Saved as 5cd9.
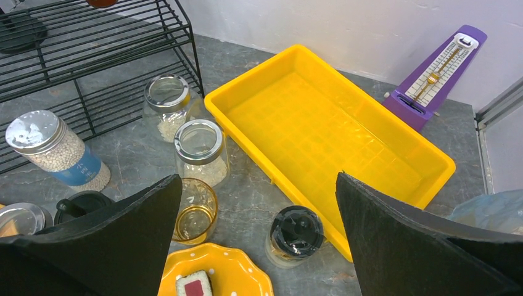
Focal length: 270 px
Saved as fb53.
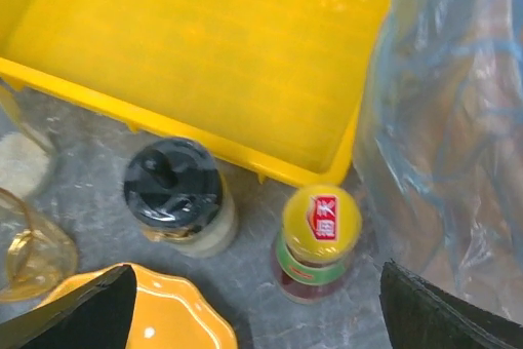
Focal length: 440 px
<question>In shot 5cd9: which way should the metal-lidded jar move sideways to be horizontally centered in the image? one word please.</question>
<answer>Right.</answer>
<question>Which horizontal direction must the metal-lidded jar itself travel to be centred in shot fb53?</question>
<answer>Right.</answer>
